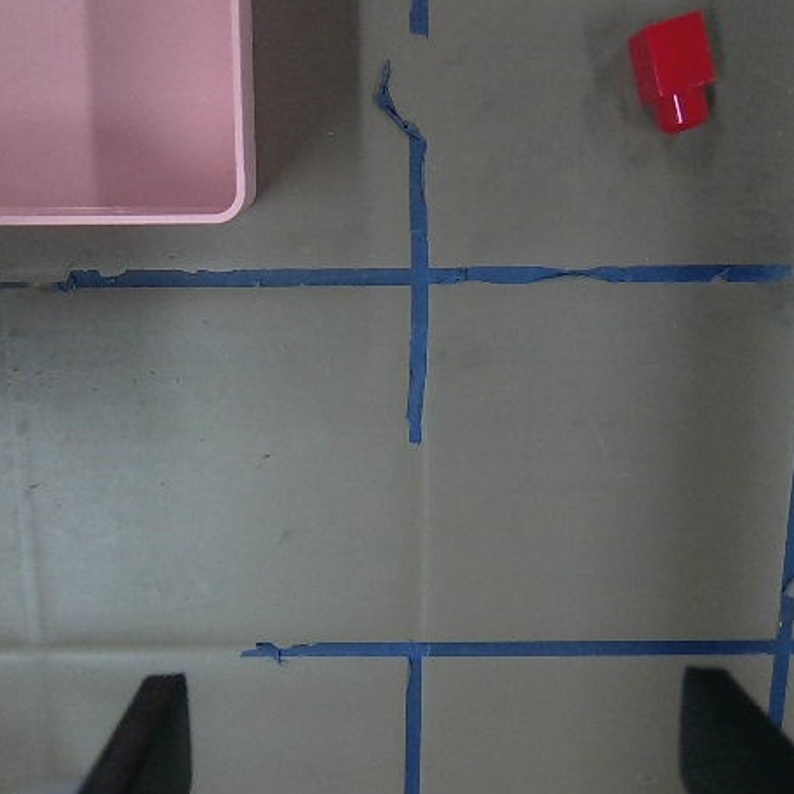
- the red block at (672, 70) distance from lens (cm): 42.7
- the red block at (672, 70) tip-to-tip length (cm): 5.7
